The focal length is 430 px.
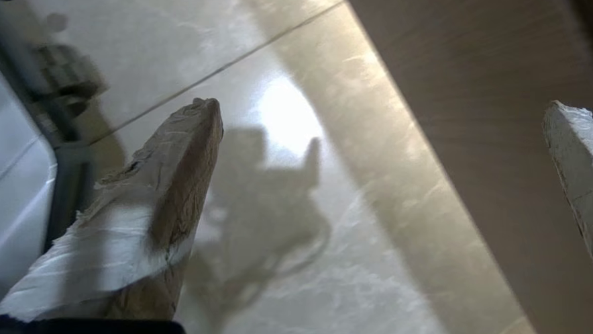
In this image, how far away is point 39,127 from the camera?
38.4cm

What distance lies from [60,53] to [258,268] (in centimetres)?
38.1

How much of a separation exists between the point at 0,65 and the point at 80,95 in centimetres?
17.5

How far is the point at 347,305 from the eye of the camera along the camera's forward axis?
2.203 ft

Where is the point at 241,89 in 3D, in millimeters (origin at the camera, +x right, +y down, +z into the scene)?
(-78, -113, 638)

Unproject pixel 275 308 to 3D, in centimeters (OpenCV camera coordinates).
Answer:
(-3.0, 20.9, 66.6)

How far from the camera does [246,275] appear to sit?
659mm

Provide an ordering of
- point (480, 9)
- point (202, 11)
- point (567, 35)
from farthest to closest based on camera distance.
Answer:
point (202, 11)
point (480, 9)
point (567, 35)

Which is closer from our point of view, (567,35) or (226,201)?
(567,35)

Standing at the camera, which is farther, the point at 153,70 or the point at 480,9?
the point at 153,70

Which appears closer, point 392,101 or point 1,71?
point 1,71

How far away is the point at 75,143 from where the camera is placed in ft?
1.354

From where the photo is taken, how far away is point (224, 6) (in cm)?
62.7

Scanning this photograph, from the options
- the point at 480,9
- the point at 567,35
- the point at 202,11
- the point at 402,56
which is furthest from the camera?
the point at 202,11

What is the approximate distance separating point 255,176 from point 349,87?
192 millimetres

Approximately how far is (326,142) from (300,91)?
8.6cm

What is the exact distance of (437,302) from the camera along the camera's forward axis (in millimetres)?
681

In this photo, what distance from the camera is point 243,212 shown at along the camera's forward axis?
2.138ft

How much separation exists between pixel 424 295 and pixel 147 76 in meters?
0.530

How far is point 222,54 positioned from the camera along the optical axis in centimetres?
63.3

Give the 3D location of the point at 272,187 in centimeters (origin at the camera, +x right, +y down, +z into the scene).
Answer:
(-3.5, 2.8, 65.1)

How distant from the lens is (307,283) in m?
0.665

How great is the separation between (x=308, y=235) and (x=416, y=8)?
42.6 centimetres
